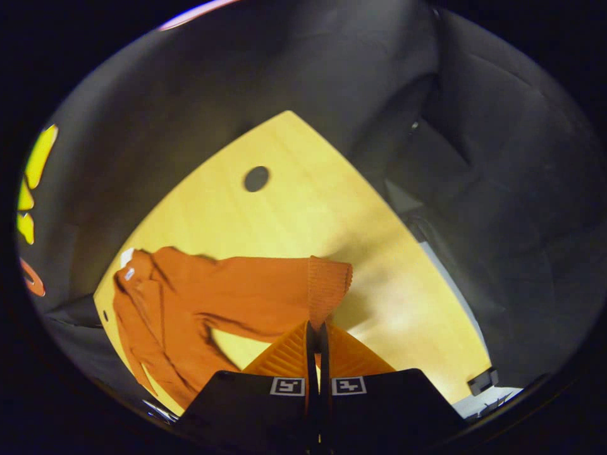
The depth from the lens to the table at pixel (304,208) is 27.3 cm.
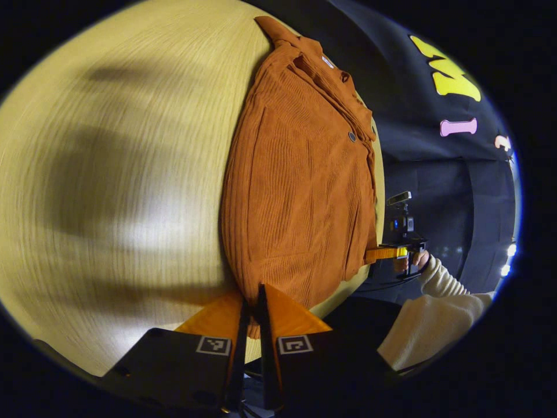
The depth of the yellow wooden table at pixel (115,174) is 6.8 cm.
